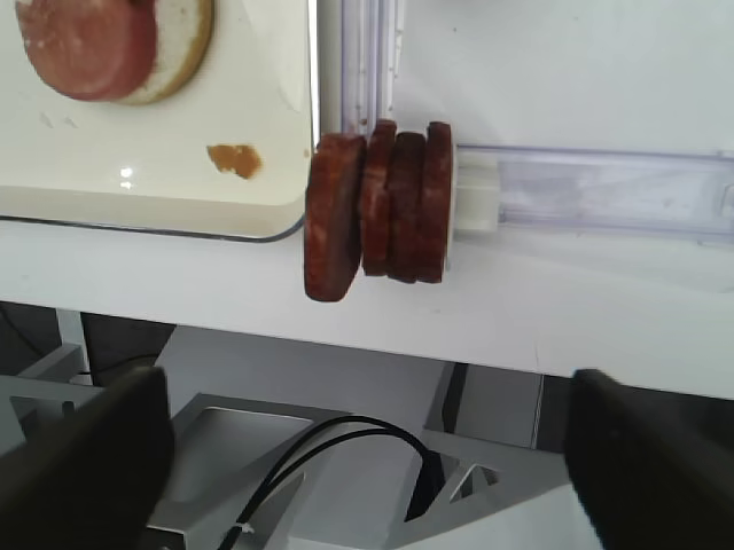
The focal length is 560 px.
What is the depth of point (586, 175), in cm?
23.0
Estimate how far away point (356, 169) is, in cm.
19.1
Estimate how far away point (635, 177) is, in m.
0.227
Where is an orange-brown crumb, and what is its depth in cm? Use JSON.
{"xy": [235, 159], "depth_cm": 26.0}
